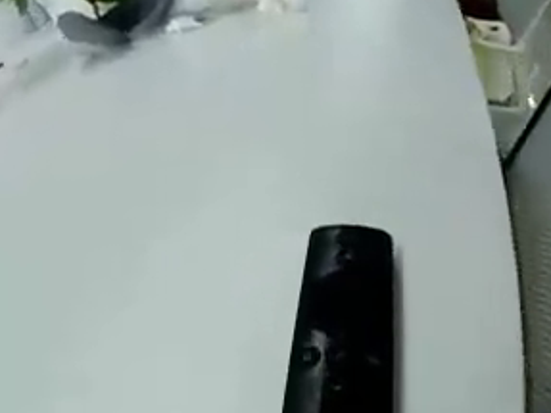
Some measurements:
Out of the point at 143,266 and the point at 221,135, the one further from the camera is the point at 221,135.
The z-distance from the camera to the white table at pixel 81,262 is 20.4 cm.
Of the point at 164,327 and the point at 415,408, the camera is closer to the point at 415,408.
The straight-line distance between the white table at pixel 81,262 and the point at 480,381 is 20.3 cm.
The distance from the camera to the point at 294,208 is 21.0 cm.
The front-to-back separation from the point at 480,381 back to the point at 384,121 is 14.3 cm.
